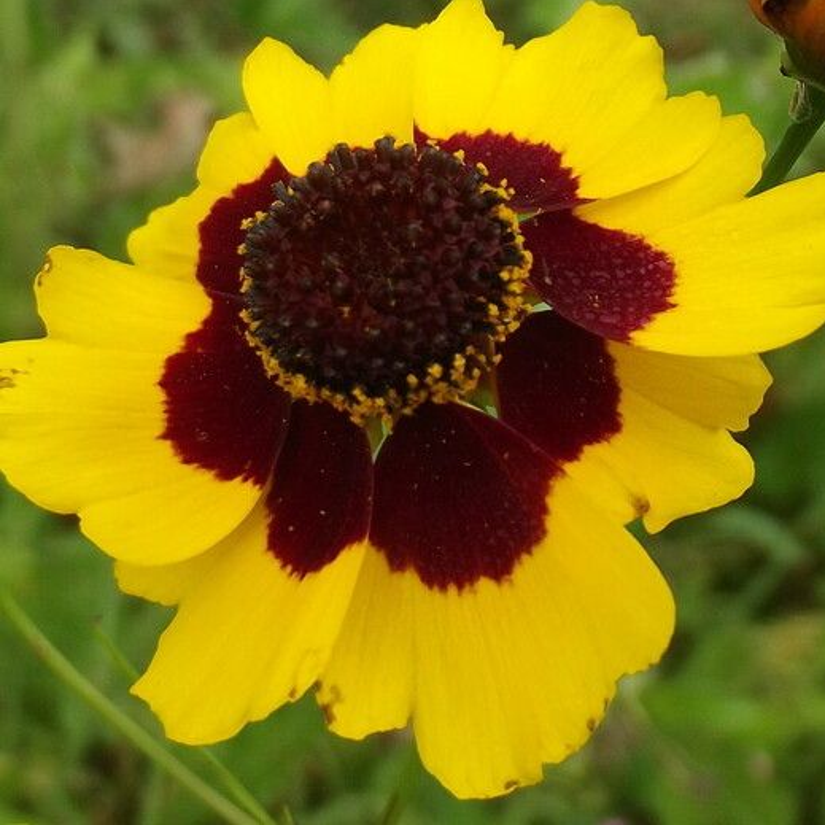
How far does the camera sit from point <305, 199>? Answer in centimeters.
7.5
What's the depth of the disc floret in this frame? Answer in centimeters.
7.3
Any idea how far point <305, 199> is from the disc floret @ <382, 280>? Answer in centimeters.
0.5
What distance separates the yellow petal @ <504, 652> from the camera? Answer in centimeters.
7.3
